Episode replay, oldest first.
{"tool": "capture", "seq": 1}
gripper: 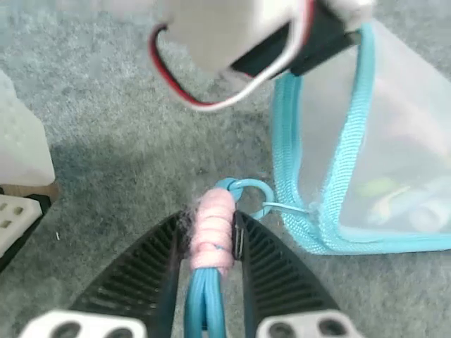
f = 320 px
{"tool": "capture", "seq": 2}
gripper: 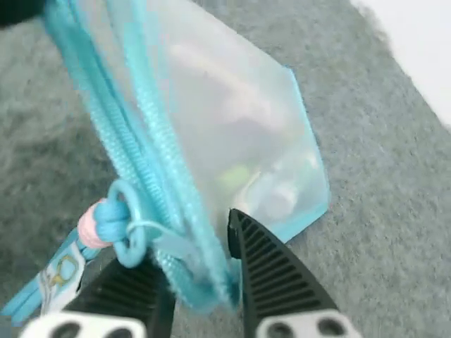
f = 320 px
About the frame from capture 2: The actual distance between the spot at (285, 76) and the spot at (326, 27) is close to 3.8 inches.
